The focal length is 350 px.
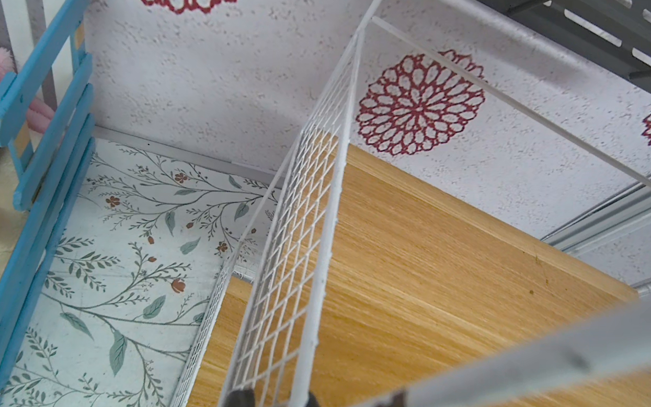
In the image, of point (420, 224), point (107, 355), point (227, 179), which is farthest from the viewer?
point (227, 179)

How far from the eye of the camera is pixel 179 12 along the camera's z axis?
0.362m

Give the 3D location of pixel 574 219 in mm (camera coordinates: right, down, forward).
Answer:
(481, 31, 756)

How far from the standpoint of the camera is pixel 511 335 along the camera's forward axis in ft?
0.693

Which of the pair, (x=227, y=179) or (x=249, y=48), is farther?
(x=227, y=179)

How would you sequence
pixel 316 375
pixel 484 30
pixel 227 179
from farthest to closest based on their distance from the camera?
pixel 227 179 > pixel 484 30 > pixel 316 375

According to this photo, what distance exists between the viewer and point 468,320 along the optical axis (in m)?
0.203

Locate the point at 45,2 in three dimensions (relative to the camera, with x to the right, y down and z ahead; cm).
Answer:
(-23.0, -15.5, 26.5)

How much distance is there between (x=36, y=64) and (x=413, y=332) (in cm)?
28.0

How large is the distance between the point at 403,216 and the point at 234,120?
33.3cm

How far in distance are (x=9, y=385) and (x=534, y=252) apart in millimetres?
430

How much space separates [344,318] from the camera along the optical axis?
0.554ft

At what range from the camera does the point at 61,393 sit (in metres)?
0.284

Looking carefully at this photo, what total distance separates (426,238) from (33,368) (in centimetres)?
34.8

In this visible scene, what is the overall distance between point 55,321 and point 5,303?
88 mm

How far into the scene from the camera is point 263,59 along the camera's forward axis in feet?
1.364

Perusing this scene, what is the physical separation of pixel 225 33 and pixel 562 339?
1.368 ft

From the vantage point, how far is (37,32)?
28.4cm

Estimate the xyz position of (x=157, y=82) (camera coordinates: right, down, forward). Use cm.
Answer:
(-21.2, -14.3, 42.1)

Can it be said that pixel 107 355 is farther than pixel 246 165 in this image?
No

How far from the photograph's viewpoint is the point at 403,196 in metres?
0.232

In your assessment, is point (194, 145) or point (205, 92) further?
point (194, 145)

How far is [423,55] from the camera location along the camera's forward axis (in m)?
0.442
